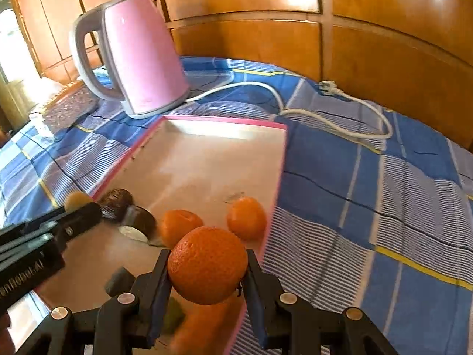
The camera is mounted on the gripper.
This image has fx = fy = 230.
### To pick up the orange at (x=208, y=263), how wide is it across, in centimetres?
about 3.3cm

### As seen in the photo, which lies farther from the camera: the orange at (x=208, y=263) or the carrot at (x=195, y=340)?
the carrot

